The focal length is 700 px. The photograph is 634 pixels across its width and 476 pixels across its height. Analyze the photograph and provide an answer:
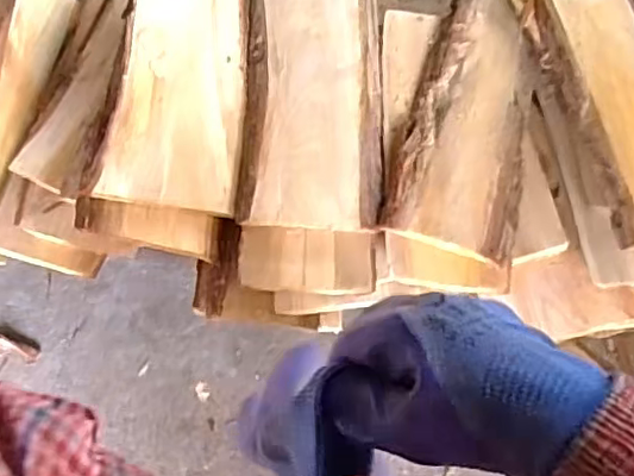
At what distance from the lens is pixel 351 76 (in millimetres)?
1207

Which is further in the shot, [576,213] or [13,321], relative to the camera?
[13,321]

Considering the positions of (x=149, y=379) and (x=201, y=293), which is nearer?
(x=201, y=293)

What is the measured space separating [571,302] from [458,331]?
0.88m

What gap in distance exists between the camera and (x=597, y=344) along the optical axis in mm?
1563

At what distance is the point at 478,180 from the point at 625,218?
0.681ft

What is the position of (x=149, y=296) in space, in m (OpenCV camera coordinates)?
(-0.364, 0.128, 1.490)

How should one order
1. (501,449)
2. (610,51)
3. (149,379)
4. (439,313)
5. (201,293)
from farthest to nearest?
(149,379) → (610,51) → (201,293) → (439,313) → (501,449)

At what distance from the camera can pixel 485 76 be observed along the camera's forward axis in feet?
4.00

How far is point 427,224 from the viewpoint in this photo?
108.3cm

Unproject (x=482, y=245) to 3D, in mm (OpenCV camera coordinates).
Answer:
(238, 11, 1074)

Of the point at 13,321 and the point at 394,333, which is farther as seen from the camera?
the point at 13,321

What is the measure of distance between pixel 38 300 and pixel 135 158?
1.847 feet

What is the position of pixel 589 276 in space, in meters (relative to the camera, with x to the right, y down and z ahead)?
(0.402, 0.058, 1.121)

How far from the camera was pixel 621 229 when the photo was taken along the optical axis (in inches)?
42.83

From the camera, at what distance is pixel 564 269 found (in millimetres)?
1139

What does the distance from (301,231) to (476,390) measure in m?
0.79

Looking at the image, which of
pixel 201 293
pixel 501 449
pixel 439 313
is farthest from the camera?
pixel 201 293

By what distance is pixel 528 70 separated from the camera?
1244mm

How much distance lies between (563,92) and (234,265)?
0.61m

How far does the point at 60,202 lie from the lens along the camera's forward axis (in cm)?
110.9

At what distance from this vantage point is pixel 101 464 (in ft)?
0.83

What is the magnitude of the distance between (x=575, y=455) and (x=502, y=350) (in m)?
0.05
